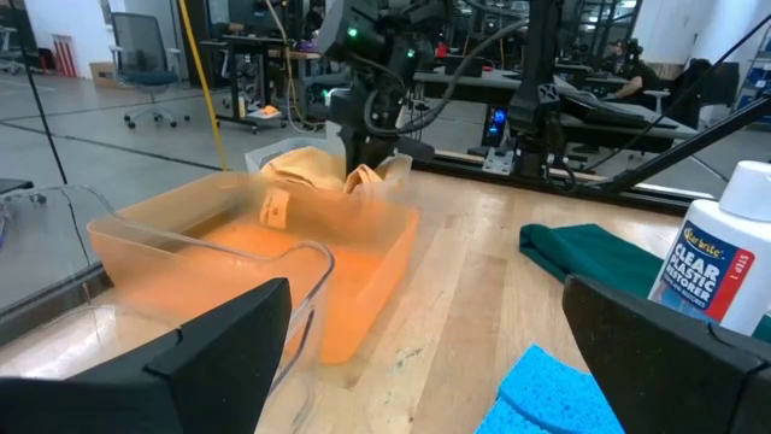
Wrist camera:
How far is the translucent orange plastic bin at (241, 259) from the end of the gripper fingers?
The gap is 202mm.
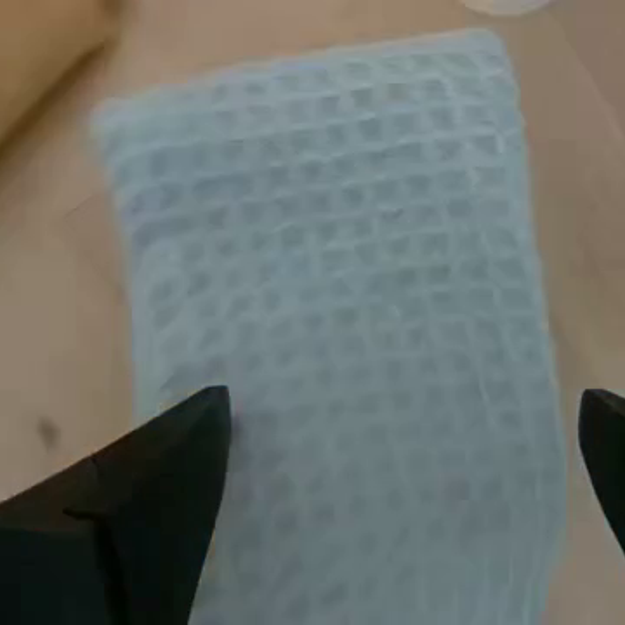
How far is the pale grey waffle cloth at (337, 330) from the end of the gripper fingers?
The gap is 37mm.
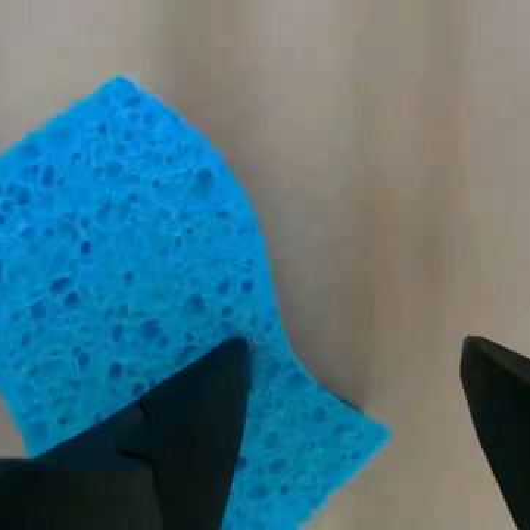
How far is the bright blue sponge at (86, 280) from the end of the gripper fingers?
The gap is 61mm.
